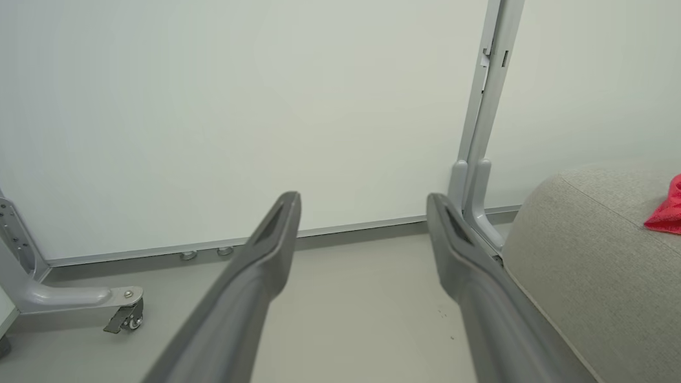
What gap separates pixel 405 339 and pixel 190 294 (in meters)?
0.47

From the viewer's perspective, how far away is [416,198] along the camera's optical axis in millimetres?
807

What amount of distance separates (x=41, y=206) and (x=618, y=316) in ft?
3.23

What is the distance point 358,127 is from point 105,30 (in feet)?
1.53

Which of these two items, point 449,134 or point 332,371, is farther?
point 449,134

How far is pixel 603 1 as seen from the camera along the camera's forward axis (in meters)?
0.64

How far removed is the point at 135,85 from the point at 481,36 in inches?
26.32

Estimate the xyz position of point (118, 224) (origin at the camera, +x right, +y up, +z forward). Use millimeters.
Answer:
(-463, -68, 667)

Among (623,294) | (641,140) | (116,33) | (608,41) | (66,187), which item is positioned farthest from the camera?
(641,140)

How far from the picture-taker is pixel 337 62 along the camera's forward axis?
60.0cm

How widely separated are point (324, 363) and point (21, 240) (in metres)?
0.64

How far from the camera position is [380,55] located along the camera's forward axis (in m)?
0.61

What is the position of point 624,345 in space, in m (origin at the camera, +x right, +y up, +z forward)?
(0.374, -0.203, 0.387)

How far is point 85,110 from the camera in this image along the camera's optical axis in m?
0.55

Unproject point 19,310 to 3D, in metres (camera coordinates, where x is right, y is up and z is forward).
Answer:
(-0.580, -0.216, 0.564)

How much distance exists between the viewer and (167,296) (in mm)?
704

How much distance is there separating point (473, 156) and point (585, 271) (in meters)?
0.39

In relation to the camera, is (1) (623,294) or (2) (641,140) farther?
(2) (641,140)

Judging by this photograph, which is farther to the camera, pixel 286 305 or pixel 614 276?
pixel 286 305

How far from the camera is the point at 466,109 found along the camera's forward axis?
0.71 metres

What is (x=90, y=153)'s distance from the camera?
0.59 m

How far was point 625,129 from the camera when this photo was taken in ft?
2.76

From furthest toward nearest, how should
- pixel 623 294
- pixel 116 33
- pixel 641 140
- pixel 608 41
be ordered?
pixel 641 140, pixel 608 41, pixel 116 33, pixel 623 294
